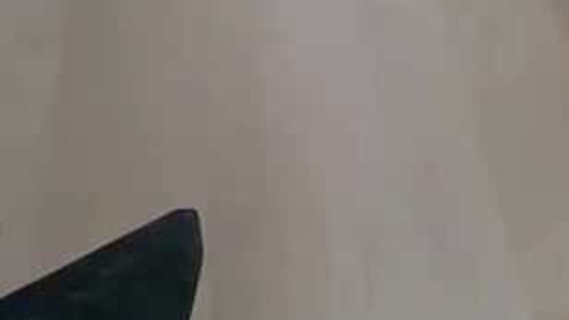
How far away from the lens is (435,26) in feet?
0.743

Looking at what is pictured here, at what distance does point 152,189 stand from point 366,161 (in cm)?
6.8

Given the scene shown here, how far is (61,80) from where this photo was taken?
0.207 metres

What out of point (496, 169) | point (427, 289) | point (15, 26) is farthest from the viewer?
point (15, 26)

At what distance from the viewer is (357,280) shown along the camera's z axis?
17.7 centimetres

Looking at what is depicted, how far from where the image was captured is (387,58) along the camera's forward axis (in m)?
0.218

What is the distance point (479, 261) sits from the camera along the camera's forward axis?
18.1cm

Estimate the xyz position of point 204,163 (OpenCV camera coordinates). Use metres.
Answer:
(-0.025, 0.001, 0.194)

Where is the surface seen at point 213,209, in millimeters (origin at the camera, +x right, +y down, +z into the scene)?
(-21, 15, 187)

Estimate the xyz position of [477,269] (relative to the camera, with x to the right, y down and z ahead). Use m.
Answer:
(0.059, 0.033, 0.180)

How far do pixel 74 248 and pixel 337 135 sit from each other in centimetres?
8.6

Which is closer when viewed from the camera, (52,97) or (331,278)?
(331,278)

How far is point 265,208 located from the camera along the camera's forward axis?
18.8cm

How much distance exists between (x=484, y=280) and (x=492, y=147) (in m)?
0.048

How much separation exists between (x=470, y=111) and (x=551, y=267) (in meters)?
0.060

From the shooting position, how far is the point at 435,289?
17.6 centimetres

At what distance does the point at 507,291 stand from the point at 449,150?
50mm

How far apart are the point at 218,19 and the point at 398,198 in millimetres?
94

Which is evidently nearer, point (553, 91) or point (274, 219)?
point (274, 219)

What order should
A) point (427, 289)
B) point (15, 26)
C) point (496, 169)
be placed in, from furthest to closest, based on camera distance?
1. point (15, 26)
2. point (496, 169)
3. point (427, 289)

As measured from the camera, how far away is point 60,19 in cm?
22.0

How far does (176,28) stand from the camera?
0.723 ft

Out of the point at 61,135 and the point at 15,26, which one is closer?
the point at 61,135
